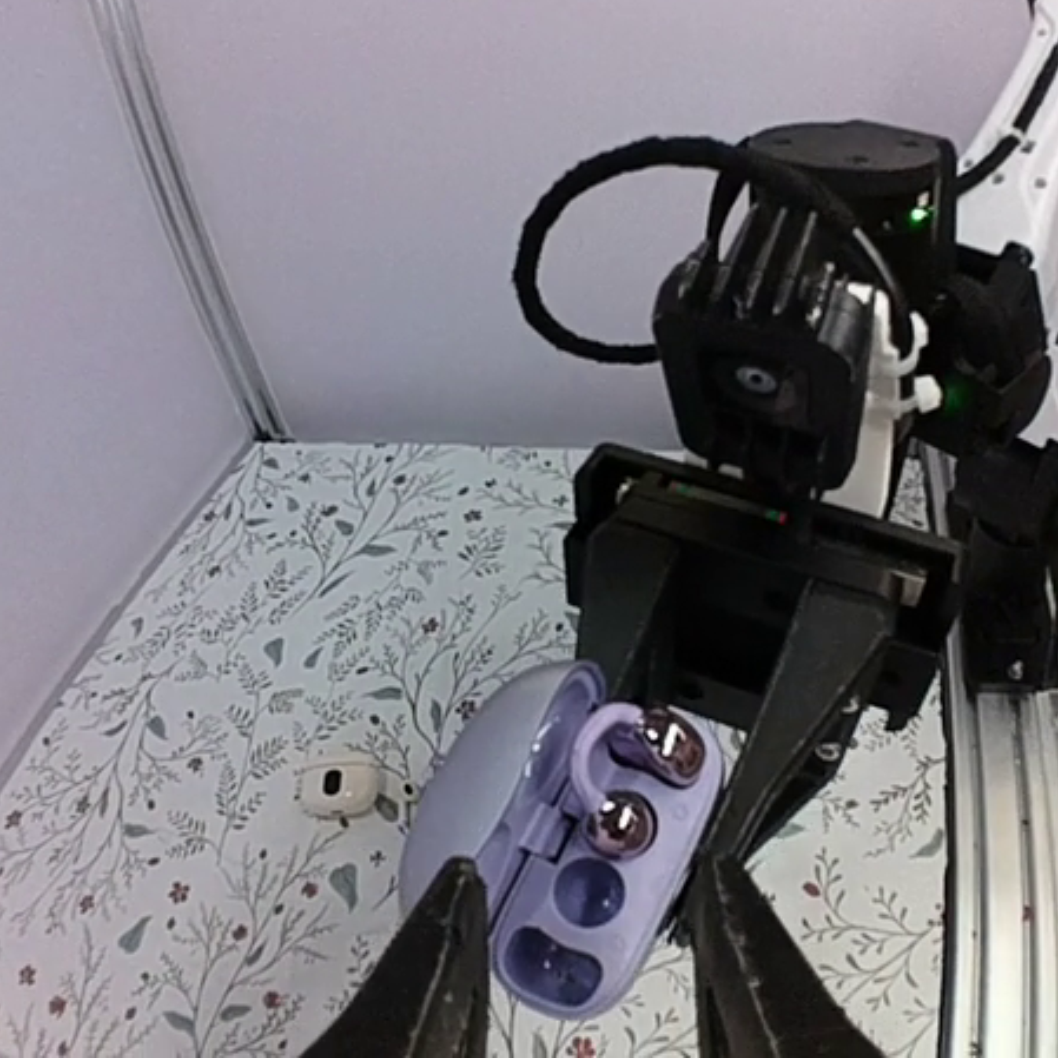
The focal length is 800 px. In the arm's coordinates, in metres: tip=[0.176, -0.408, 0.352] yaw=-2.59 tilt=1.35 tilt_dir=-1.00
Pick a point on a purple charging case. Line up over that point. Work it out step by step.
Purple charging case: at (578, 917)
Going straight down, the gripper lands at: (623, 981)
Error right in the picture ≈ -0.007 m
Error up in the picture ≈ 0.012 m
Picture right, in the arm's axes = (cos(yaw), sin(yaw)) = (cos(-2.59), sin(-2.59)) = (-0.852, -0.524)
Picture up, in the arm's axes = (-sin(yaw), cos(yaw)) = (0.524, -0.852)
Move = error right × picture right + error up × picture up = -0.007 × (-0.852, -0.524) + 0.012 × (0.524, -0.852) = (0.012, -0.007) m
Goal = tip + move = (0.176, -0.408) + (0.012, -0.007) = (0.188, -0.415) m
Length of the move = √(0.012² + (-0.007)²) = 0.014 m
Already lined up (within 0.02 m)? 0.014 < 0.02, so yes
